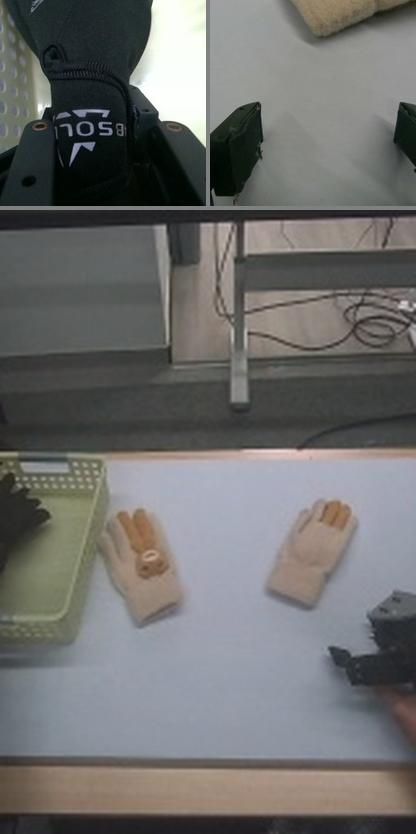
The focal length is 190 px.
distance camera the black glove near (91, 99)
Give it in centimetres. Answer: 7.3
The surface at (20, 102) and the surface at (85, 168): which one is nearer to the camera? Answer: surface at (85, 168)
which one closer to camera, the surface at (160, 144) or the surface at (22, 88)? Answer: surface at (160, 144)
